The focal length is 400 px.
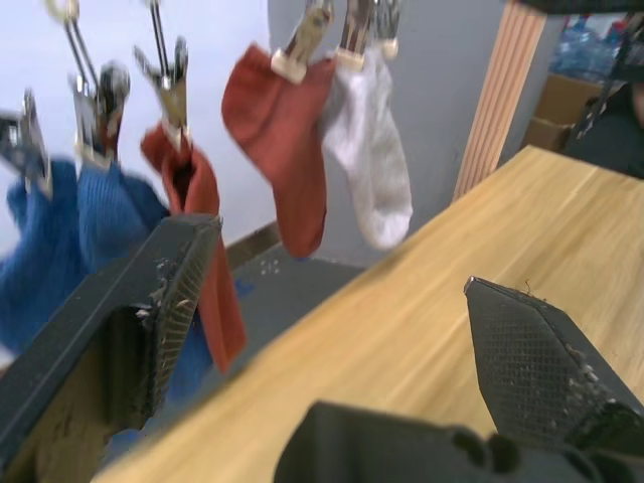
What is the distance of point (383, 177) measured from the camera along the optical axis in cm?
30.7

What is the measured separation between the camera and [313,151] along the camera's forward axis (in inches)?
10.81

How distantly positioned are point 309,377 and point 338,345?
1.48 inches

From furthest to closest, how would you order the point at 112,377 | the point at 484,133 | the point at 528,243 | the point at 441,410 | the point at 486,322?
the point at 484,133 → the point at 528,243 → the point at 441,410 → the point at 486,322 → the point at 112,377

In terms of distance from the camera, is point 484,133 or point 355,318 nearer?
point 355,318

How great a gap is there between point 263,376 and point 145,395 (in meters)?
0.258

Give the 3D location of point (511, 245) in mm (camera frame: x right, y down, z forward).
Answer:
(183, 4, 378)

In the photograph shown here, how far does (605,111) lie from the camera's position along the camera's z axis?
857 mm

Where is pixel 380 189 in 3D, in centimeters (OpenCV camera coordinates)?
(4.7, -4.0, 31.1)

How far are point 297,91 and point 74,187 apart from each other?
14.0 cm

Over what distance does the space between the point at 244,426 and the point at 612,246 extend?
1.155 feet

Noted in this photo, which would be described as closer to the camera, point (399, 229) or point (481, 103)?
point (399, 229)

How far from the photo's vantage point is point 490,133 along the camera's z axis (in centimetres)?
51.8

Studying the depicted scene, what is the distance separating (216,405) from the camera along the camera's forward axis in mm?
296

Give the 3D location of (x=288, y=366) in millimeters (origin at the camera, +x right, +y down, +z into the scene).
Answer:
(-27, 102, 319)

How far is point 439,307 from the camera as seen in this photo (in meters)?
0.339

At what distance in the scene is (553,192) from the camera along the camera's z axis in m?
0.429

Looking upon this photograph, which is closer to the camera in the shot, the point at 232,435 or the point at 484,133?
the point at 232,435

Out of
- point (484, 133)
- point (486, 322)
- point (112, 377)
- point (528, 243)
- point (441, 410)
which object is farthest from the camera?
point (484, 133)

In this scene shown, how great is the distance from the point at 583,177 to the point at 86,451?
525 mm

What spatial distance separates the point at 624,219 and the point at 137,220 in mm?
430

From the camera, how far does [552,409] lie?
0.233 ft

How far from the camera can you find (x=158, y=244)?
7.6cm
